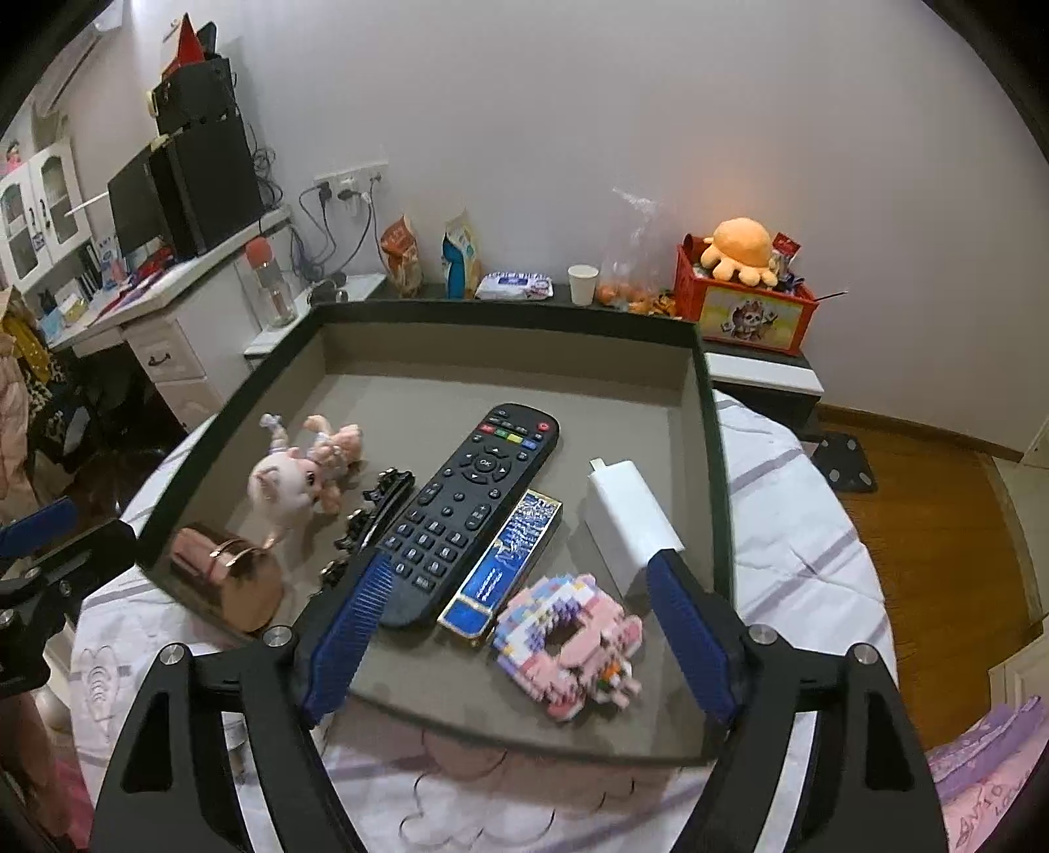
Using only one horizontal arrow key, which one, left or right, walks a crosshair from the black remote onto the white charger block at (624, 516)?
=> right
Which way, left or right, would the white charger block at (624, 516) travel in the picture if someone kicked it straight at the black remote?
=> left
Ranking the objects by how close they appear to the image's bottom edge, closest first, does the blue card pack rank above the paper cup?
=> yes
